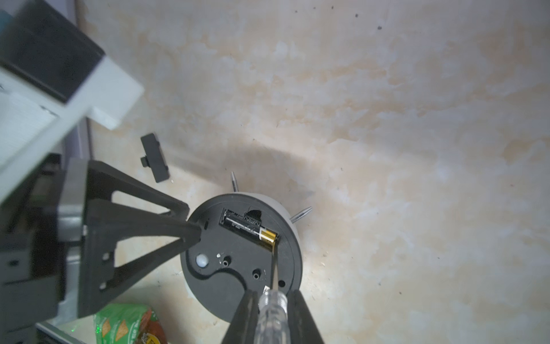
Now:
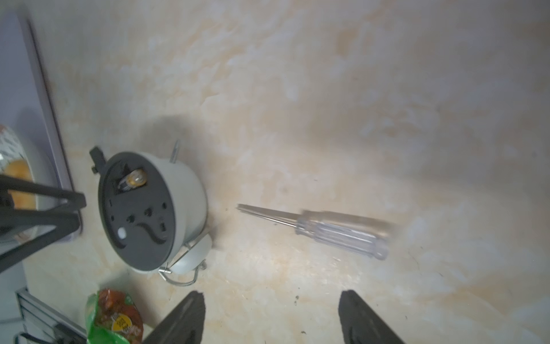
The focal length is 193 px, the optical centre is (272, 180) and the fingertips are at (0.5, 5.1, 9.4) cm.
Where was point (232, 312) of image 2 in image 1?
out of view
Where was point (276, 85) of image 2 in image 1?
[428, 159]
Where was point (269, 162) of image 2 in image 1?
[393, 226]
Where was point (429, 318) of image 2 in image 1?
out of view
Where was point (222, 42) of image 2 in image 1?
[379, 91]
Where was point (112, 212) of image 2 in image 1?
[202, 235]
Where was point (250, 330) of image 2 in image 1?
out of view
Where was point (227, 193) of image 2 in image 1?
[332, 240]
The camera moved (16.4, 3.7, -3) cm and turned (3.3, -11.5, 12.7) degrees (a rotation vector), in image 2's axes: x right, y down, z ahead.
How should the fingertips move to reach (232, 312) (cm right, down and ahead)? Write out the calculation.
In image 1: out of view, so can't triangulate
Depth ≈ 23.5 cm
Right of the camera ≈ -4.8 cm
Down from the camera ≈ 15.0 cm
From the fingertips = (right, down, depth) − fingertips = (-4.8, 15.0, 23.5) − (0.5, 5.1, 9.4) = (-5.3, 9.9, 14.1) cm
Between the fingers? no
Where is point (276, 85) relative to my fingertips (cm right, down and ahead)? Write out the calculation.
In image 1: (428, 159)
Lens distortion: small
Without the rotation = (428, 159) rotated by (-3.3, 11.5, -12.7) degrees = (493, 121)
Shift in x = 493 − 276 = 217 px
Pixels from centre = 493 − 272 = 221 px
Depth = (focal length × move right − pixels from centre × move ahead) ÷ shift = (193 × 16.4 − 221 × (-3)) ÷ 217 = (3165.2 − (-663)) ÷ 217 = 3828.2 ÷ 217 = 17.6 cm
Right of the camera ≈ 0.3 cm
Down from the camera ≈ -8.1 cm
From the fingertips = (right, down, depth) − fingertips = (0.3, -8.1, 17.6) − (0.5, 5.1, 9.4) = (-0.2, -13.2, 8.2) cm
Between the fingers? no
